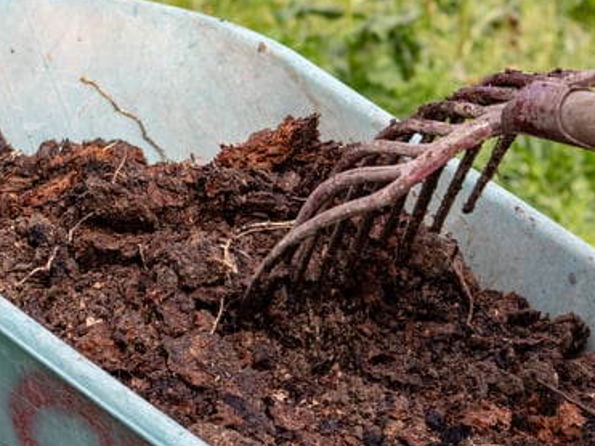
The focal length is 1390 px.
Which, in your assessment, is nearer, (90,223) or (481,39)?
(90,223)

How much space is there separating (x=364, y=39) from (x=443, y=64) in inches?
15.7

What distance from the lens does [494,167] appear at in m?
2.15

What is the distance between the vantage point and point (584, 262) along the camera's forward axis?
7.41ft

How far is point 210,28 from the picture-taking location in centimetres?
289

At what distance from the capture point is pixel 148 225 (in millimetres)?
2389

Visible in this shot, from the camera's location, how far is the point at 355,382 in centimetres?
209

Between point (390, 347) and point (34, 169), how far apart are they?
0.86m

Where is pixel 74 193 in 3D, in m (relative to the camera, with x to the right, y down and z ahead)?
(-0.39, -0.05, 2.47)

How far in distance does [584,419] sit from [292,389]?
0.43 metres

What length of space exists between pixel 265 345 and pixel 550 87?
2.03 feet

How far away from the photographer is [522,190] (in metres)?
3.94

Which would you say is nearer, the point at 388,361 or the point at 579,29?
the point at 388,361

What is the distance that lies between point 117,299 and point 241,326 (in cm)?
20

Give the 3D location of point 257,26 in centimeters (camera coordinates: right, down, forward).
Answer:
(-13, -64, 455)

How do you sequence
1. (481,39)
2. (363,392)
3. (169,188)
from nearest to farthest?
1. (363,392)
2. (169,188)
3. (481,39)

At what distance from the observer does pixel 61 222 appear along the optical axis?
2.42 meters

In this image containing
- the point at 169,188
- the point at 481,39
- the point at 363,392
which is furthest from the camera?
the point at 481,39

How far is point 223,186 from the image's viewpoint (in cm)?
245

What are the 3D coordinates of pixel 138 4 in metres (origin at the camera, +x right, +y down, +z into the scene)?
(-0.33, -0.46, 2.94)

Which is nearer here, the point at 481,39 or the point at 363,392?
the point at 363,392

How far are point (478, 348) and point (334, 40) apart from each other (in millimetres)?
2105

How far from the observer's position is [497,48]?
179 inches
